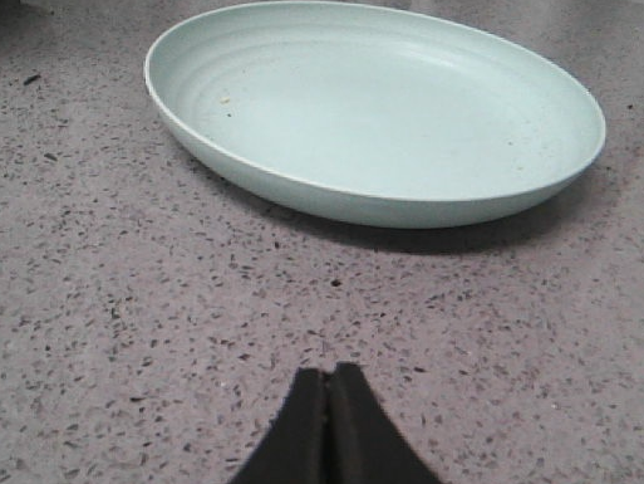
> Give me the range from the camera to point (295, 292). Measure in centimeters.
20.0 centimeters.
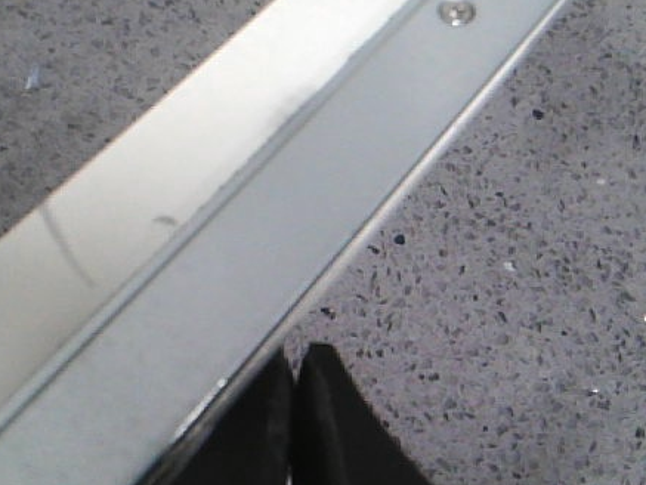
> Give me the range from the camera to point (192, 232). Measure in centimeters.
9.4 centimeters.
